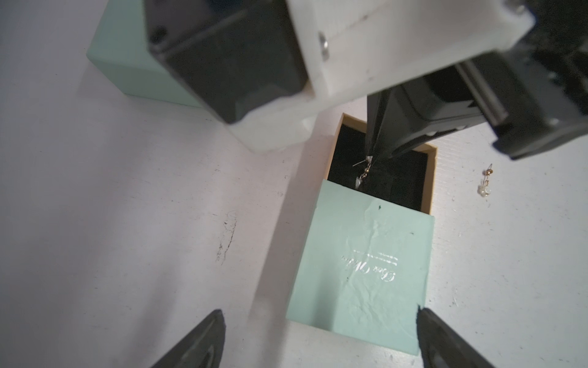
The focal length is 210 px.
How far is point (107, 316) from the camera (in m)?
0.144
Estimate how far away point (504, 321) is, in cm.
18.4
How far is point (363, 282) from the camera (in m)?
0.138
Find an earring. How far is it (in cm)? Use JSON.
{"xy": [482, 188], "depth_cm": 20.9}
